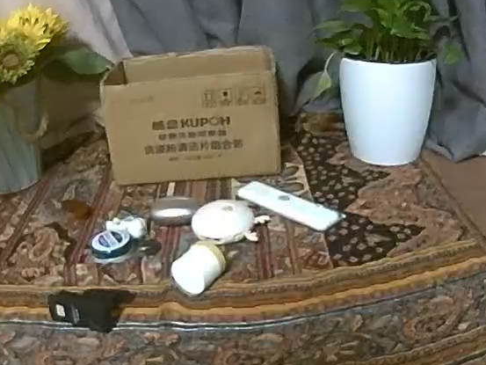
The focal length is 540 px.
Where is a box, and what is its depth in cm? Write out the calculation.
Location: (192, 118)
Edges: (102, 122), (279, 109)
Span in pixels = sqrt((279 - 102)**2 + (122 - 109)**2) = 177 px
True span ~ 23.5 cm
Depth = focal length * true span / span in pixels = 540 * 23.5 / 177 = 71.7 cm
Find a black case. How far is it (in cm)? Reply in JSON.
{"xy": [84, 309], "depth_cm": 48.9}
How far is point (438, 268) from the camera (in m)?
0.539
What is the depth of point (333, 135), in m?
0.850
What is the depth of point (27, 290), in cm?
54.8
